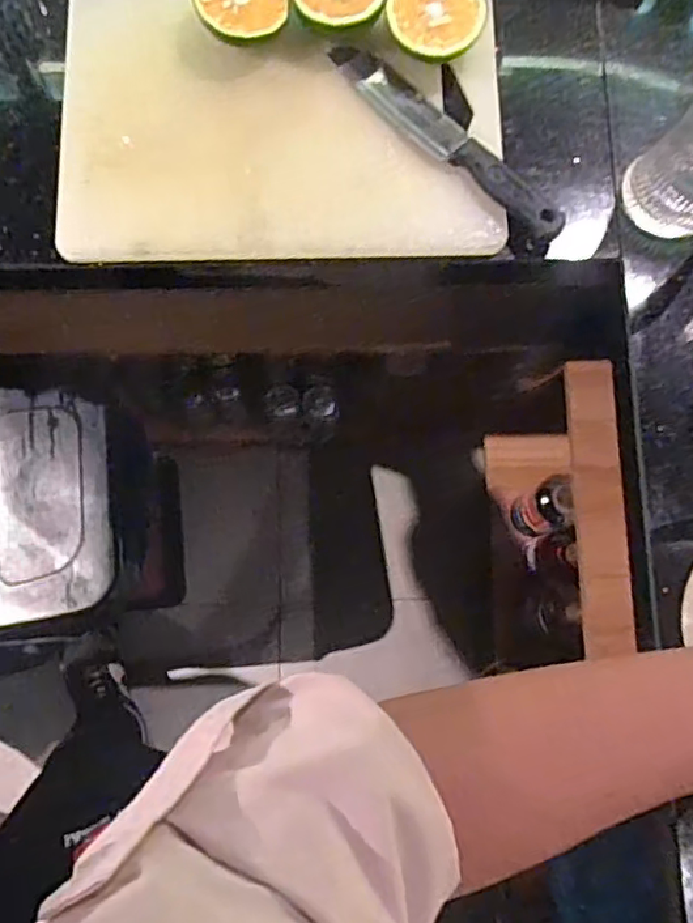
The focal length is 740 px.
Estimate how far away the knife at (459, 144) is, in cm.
58.1
